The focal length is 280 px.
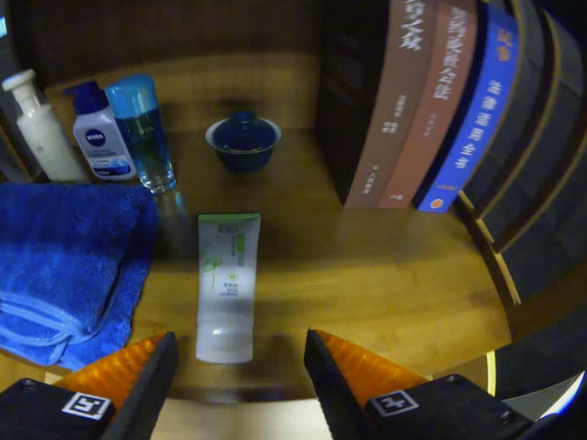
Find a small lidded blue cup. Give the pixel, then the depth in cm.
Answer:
(243, 139), 25.0 cm

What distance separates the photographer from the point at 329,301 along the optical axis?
201 millimetres

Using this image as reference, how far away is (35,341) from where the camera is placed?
104 millimetres

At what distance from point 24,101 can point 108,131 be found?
0.333 ft

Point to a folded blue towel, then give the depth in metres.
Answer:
(49,267), 0.126 metres

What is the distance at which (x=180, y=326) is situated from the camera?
173mm

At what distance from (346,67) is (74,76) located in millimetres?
326

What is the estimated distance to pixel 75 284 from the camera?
0.405 feet

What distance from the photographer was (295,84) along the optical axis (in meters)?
0.30

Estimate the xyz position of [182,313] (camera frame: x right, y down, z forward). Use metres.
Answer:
(-0.078, 0.078, 0.181)

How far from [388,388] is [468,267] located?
0.671ft

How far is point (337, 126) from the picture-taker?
0.885ft

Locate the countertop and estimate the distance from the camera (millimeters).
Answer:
[373, 284], 214 millimeters

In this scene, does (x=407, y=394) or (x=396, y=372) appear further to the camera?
(x=396, y=372)

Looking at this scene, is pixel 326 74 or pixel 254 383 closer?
pixel 254 383

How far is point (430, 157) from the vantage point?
0.728 ft

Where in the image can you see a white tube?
(226, 289)

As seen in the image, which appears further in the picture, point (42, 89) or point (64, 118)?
point (64, 118)

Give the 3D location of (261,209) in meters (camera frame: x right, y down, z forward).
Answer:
(-0.029, -0.011, 0.258)

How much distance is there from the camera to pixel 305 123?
0.36 m

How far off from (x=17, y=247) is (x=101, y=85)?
0.26 meters
